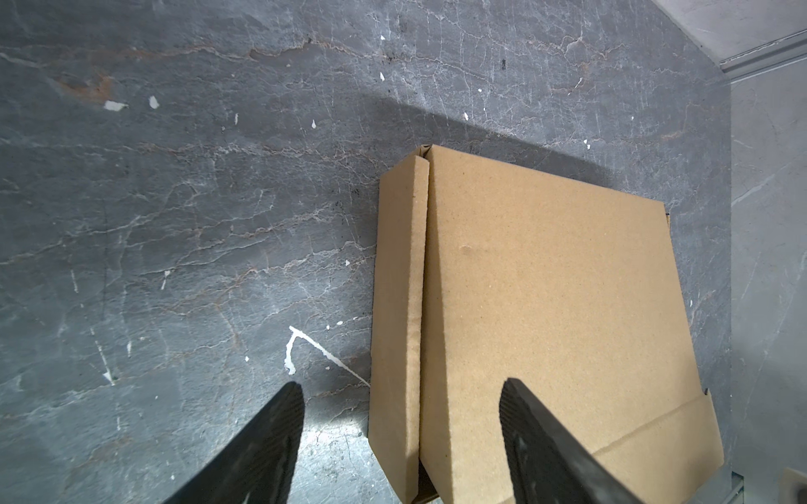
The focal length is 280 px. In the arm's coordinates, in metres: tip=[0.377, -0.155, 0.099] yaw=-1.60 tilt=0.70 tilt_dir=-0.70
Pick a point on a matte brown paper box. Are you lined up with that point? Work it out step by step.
Matte brown paper box: at (528, 286)
Where the gripper would land if lowered vertically: (333, 338)
Error right in the image: about 0.093 m
Error up in the image: about 0.030 m
Image right, in the arm's axes = (cos(yaw), sin(yaw)) = (cos(-1.60), sin(-1.60)) = (-0.029, -1.000)
Image up, in the arm's axes = (-sin(yaw), cos(yaw)) = (1.000, -0.029)
Move = error right * image right + error up * image up = 0.093 * (-0.029, -1.000) + 0.030 * (1.000, -0.029) = (0.027, -0.094) m
Goal = tip + move = (0.377, -0.155) + (0.027, -0.094) = (0.404, -0.249) m
Distance to move = sqrt(0.027^2 + (-0.094)^2) = 0.098 m
Lined up (within 0.02 m)? 0.098 >= 0.02, so no
